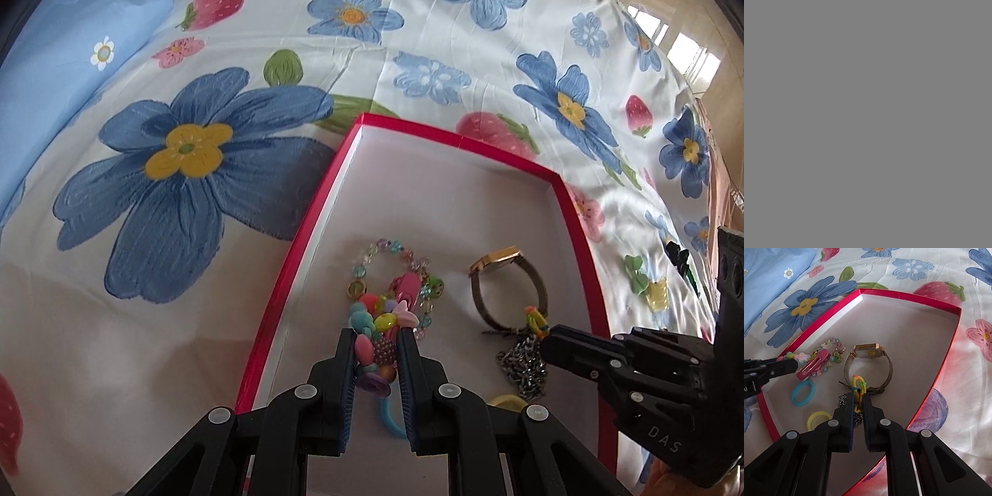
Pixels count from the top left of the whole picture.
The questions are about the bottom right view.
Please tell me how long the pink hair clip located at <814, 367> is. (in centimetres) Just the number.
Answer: 5.9
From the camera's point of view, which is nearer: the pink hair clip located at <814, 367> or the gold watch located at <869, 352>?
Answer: gold watch
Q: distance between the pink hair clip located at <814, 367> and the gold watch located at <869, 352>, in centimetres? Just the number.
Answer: 8.3
